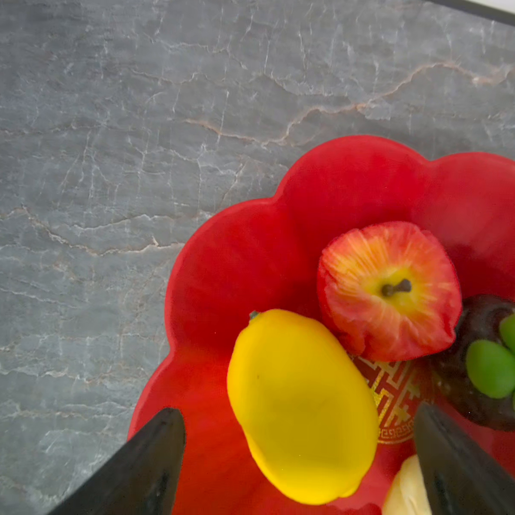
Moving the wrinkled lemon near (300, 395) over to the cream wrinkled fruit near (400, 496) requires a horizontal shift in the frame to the right.
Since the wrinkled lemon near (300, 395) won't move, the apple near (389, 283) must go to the left in the image to meet it.
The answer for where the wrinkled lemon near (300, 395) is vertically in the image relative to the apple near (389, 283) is down.
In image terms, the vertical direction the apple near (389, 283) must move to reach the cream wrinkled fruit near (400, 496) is down.
